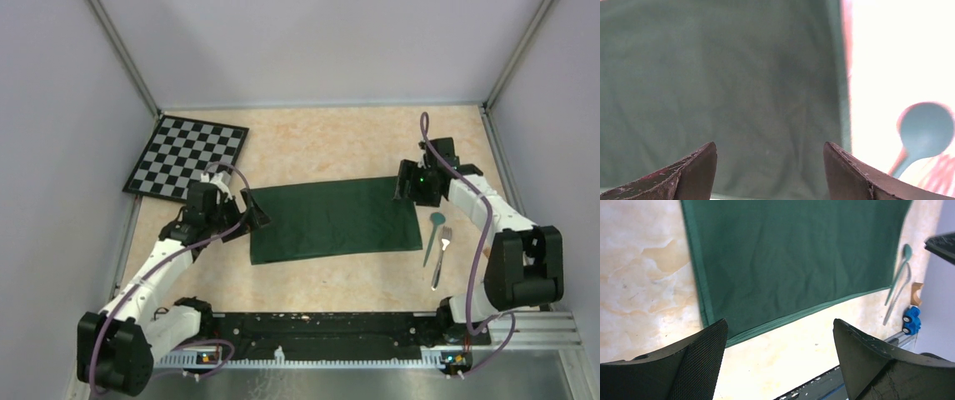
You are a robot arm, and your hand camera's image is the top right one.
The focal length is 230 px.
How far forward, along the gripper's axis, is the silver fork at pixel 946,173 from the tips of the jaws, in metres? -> around 0.009 m
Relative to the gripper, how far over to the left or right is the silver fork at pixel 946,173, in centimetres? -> right by 15.3 cm
